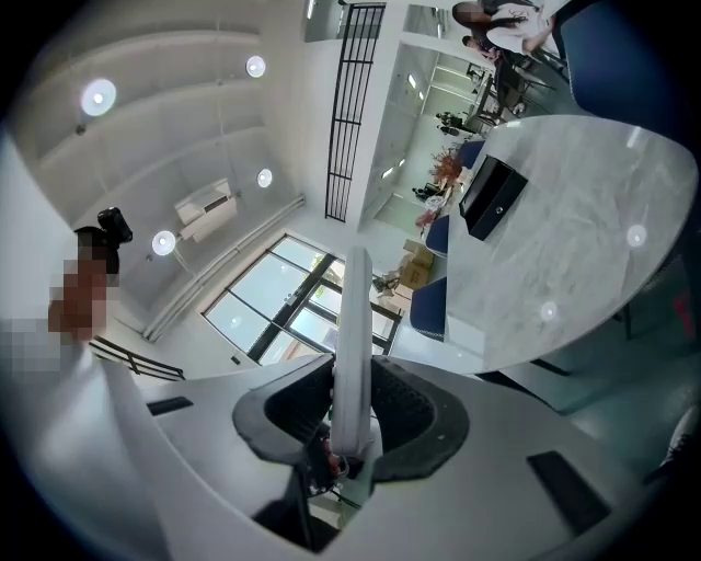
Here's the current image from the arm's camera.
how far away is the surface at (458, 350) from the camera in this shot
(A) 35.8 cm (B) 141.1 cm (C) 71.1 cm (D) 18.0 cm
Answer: A
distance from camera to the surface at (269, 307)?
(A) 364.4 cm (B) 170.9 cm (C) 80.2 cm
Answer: A
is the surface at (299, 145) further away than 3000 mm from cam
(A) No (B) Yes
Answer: B
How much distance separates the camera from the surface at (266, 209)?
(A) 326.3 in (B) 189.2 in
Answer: B
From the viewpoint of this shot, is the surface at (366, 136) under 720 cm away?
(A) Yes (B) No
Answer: A
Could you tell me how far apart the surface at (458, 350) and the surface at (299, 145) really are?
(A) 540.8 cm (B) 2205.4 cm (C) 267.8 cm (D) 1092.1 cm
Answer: A
